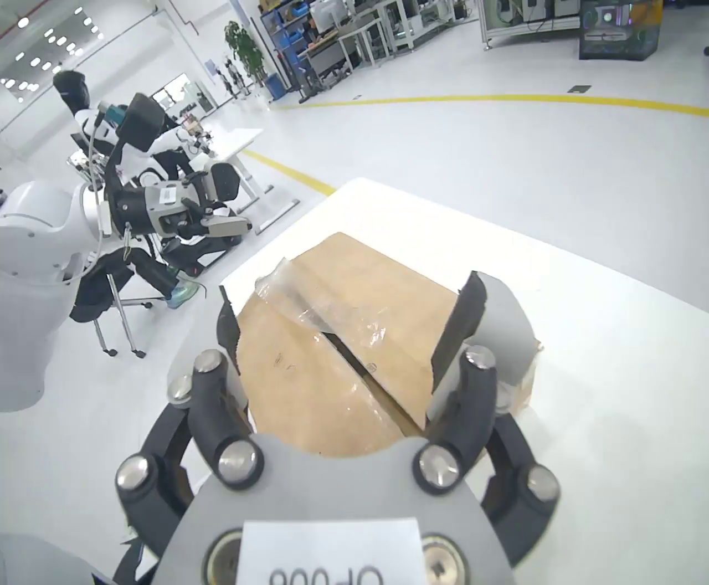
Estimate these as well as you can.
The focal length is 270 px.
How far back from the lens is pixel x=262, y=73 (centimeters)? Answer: 534.5
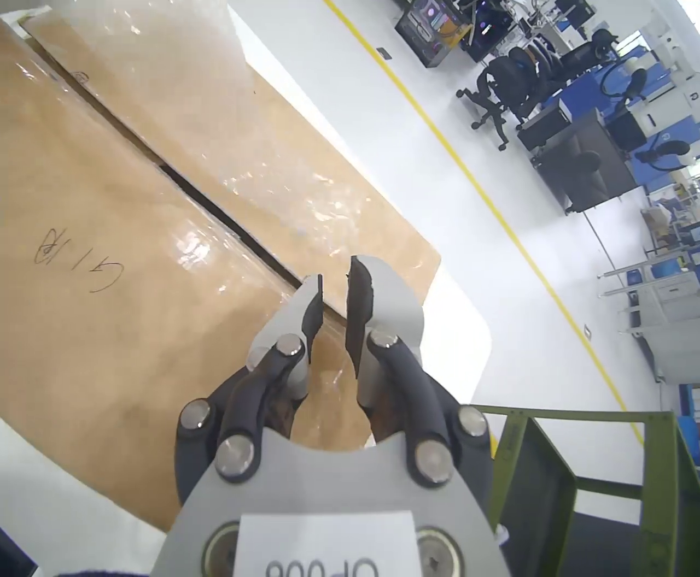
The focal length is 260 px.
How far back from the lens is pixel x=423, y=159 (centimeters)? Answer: 168.7
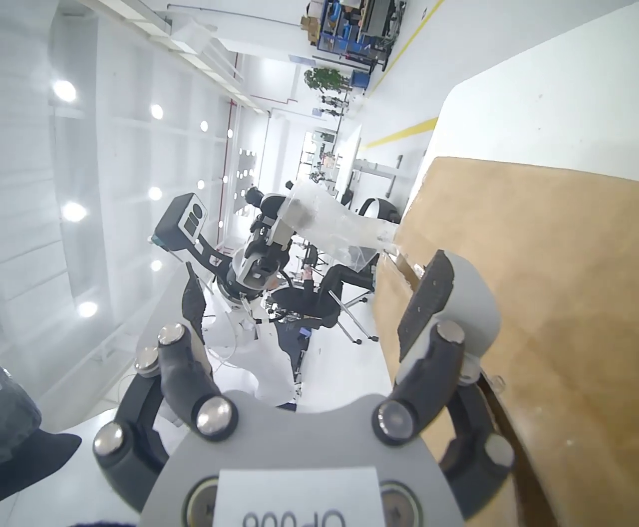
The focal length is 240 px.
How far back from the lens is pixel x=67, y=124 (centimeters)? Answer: 305.5
